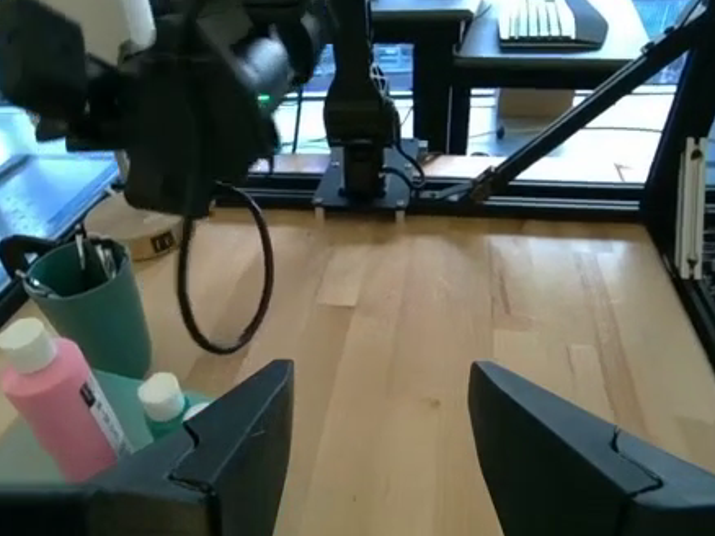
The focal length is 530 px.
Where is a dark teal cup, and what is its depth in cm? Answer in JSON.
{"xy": [95, 316], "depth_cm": 43.0}
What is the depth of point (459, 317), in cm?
54.0
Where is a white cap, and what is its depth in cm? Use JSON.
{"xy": [23, 340], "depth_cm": 31.0}
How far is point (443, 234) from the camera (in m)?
0.657
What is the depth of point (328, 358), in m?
0.507
